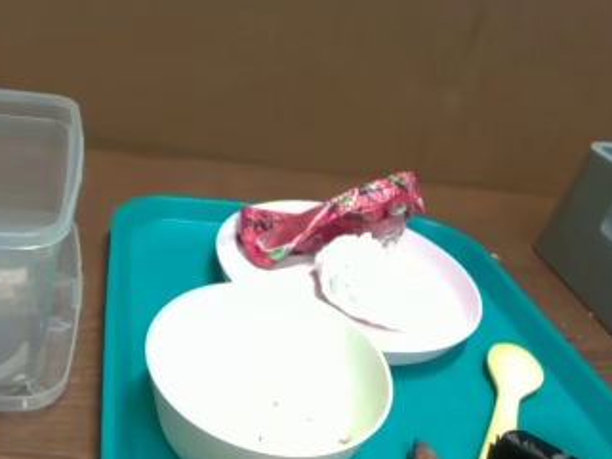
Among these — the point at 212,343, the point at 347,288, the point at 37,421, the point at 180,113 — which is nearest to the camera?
the point at 37,421

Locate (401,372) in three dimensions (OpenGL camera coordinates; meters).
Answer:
(0.056, -0.087, -0.391)

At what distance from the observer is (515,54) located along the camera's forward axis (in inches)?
25.34

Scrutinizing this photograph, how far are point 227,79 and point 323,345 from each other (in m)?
0.334

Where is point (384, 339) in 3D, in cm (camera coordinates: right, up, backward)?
(4.8, -7.0, -40.7)

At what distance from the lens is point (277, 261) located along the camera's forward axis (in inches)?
17.74

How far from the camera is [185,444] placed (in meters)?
0.264

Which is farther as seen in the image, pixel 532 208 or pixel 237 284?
pixel 532 208

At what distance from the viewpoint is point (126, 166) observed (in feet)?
1.853

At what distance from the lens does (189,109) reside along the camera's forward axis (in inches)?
23.54

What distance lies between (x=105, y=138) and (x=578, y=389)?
44.8 cm

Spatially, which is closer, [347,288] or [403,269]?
[347,288]

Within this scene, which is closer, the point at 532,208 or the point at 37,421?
the point at 37,421

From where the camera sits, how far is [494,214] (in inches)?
25.95

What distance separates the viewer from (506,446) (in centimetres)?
9.8

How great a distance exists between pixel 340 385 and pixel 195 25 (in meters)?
0.373

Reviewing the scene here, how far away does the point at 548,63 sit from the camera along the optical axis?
65.6 centimetres

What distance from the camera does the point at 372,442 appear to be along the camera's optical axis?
332 millimetres

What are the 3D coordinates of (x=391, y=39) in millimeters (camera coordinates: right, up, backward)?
(78, 179, -607)

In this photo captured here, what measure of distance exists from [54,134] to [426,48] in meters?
0.377

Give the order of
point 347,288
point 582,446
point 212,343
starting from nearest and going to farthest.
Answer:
point 212,343 → point 582,446 → point 347,288

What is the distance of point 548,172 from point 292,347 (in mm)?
478

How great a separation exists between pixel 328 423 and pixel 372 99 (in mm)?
393
